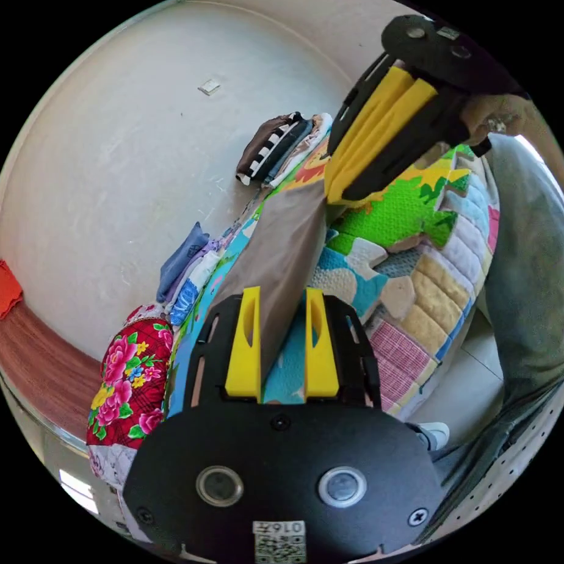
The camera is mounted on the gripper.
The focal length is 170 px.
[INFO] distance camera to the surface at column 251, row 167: 668 millimeters.
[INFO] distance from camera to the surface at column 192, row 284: 744 millimeters.
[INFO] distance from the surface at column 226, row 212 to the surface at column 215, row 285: 620 millimeters.
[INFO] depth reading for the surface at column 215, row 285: 650 millimeters.
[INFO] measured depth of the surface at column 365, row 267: 196 millimeters.
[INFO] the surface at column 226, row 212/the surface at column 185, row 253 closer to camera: The surface at column 185, row 253.
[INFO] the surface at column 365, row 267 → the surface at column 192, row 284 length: 757 millimeters.
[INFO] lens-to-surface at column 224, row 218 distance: 1055 millimeters.
